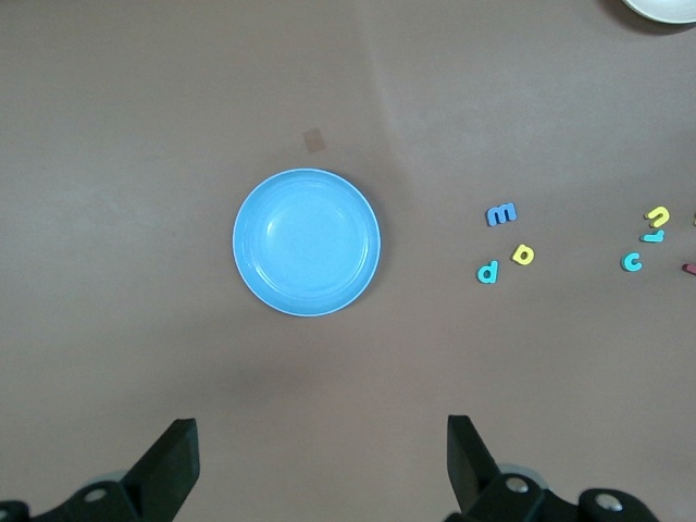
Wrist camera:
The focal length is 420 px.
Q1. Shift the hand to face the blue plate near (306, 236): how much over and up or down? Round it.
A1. 5 cm left and 7 cm up in the tool frame.

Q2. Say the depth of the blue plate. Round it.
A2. 58 cm or so.

